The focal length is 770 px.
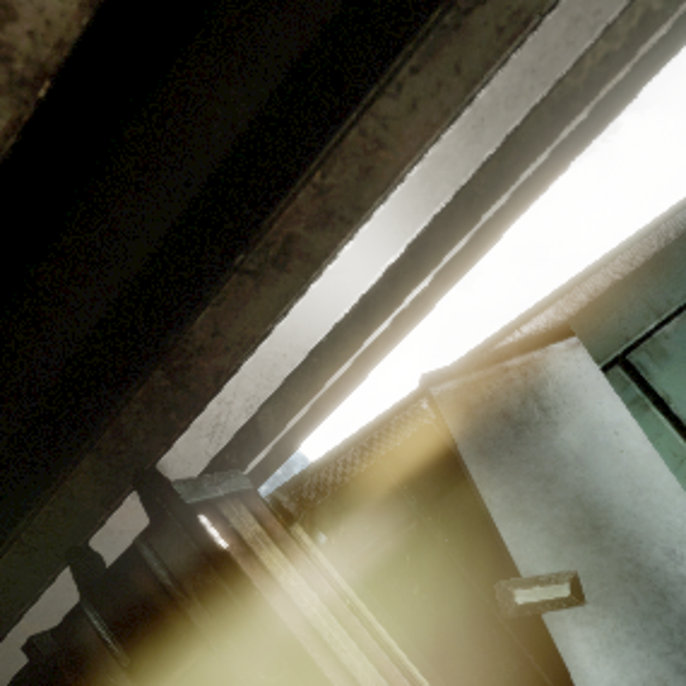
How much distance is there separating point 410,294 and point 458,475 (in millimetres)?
559

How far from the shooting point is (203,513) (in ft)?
2.62

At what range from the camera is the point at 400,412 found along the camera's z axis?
3.93 feet

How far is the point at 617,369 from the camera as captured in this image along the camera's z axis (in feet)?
4.85

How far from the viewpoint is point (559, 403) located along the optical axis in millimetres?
1221

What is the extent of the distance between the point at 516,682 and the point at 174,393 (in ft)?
2.42

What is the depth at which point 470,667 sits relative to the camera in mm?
1173

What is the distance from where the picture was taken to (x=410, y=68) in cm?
77

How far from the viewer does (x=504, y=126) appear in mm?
807

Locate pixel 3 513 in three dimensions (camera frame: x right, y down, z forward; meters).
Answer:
(-0.41, 0.21, 0.93)

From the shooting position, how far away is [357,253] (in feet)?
2.77

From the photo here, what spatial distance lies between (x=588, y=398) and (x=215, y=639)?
725 mm

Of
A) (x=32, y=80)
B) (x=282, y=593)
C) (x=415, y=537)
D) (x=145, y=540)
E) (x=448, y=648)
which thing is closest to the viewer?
(x=32, y=80)

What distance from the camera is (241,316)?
856 mm

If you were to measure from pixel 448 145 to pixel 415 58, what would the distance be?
0.28ft

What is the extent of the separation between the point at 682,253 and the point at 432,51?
3.48ft

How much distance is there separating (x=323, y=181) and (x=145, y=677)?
57cm

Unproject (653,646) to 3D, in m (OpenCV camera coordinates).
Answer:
(0.45, 0.44, 1.04)

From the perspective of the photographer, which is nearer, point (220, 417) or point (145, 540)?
point (145, 540)

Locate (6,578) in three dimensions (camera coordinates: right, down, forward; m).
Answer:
(-0.43, 0.31, 0.97)

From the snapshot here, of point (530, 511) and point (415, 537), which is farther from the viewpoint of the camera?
point (415, 537)

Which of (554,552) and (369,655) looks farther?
(554,552)

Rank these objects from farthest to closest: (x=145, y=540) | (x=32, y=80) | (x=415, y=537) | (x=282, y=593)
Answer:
(x=415, y=537) > (x=145, y=540) > (x=282, y=593) > (x=32, y=80)
